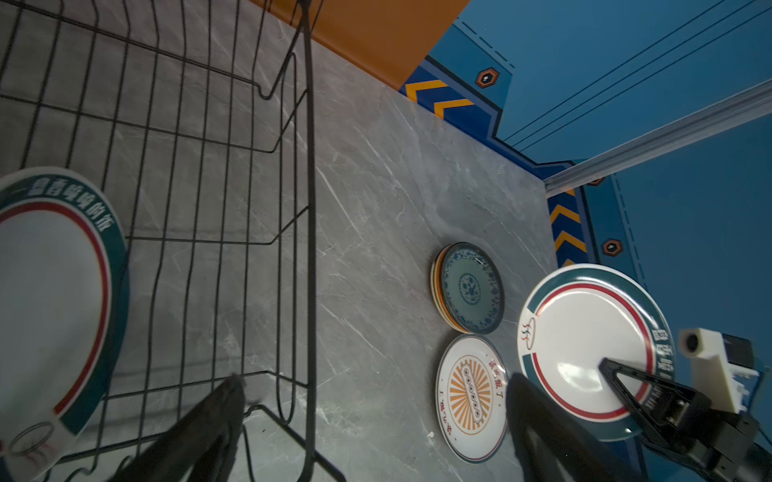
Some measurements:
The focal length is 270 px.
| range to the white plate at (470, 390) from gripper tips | 44.2cm |
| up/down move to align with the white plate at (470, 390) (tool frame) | 33.6cm down |
